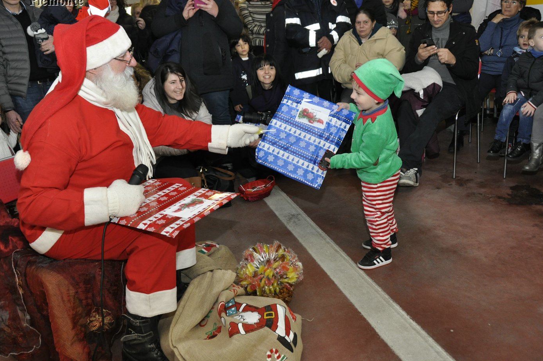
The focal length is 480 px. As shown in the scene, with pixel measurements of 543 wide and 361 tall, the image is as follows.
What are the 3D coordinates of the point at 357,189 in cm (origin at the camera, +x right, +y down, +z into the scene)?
(85, 9, 473)

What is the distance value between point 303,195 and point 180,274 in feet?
7.00

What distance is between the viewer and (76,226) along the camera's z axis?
2187mm

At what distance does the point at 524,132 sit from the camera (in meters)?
4.68

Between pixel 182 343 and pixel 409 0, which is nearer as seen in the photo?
pixel 182 343

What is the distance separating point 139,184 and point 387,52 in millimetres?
3348

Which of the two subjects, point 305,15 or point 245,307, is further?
point 305,15

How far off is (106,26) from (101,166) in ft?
2.35

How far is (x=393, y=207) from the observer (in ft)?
13.9

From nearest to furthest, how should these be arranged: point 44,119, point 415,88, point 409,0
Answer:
point 44,119 < point 415,88 < point 409,0

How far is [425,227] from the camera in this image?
3.77 meters

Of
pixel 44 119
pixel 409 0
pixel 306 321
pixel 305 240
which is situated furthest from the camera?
pixel 409 0

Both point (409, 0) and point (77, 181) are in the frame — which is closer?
point (77, 181)

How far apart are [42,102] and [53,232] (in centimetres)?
65

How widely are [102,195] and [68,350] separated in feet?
2.71

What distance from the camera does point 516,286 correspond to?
9.46 feet

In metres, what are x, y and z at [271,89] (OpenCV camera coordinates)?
(0.00, -0.94, 4.92)

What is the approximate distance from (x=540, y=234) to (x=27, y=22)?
15.6 feet

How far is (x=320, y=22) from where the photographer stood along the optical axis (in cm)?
514

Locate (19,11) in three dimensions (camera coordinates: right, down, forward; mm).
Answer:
(-2362, -1584, 4395)

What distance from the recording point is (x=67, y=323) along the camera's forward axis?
235 cm

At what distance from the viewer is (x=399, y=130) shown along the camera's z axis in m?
4.74

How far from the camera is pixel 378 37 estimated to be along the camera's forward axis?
4.86 meters
